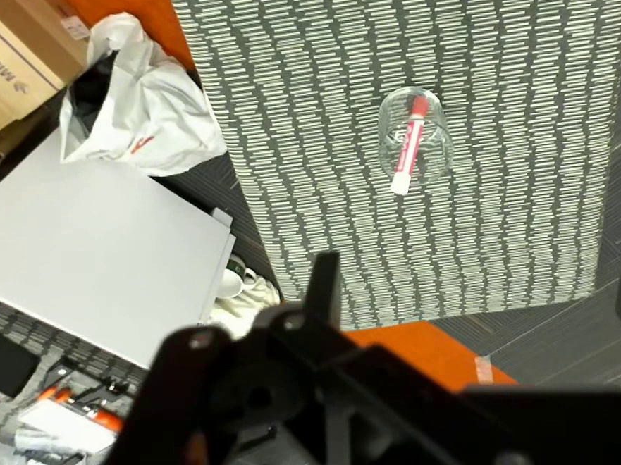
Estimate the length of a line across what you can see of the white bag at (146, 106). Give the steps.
Real span: about 26.9 cm
Edges: (137, 167), (156, 43)
Span in the image = sqrt((156 - 137)^2 + (167 - 43)^2) = 125 px
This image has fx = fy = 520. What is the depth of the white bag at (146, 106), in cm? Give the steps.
Depth = focal length * real span / span in the image = 520 * 26.9 / 125 = 111.9 cm
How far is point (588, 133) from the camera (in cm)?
64.2
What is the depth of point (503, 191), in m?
0.690
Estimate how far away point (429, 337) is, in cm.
175.7
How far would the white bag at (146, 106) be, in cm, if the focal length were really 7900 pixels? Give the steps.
Depth = focal length * real span / span in the image = 7900 * 26.9 / 125 = 1700.1 cm
